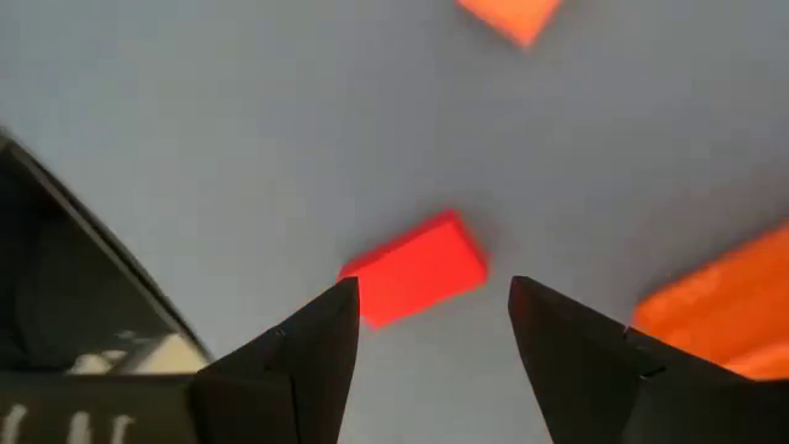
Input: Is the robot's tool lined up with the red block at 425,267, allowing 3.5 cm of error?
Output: Yes
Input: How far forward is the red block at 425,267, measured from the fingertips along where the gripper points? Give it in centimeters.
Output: About 5.4 cm, forward only.
